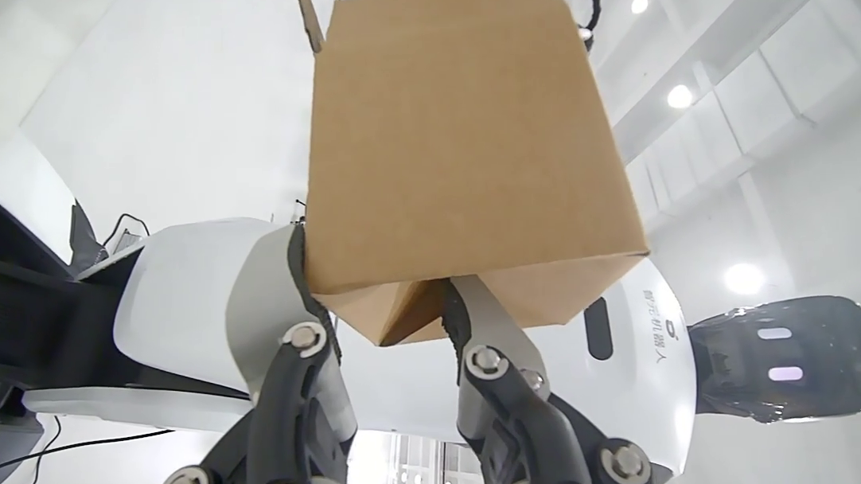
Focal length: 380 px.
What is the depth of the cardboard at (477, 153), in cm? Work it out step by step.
True size ~ 8.2 cm
Endpoints: (309, 174), (612, 137)
Apparent size = sqrt((612 - 309)**2 + (174 - 137)**2) = 305 px
Depth = focal length * true size / apparent size = 380 * 8.2 / 305 = 10.2 cm
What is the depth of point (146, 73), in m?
1.493
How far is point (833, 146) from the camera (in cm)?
334.3
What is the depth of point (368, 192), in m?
0.102
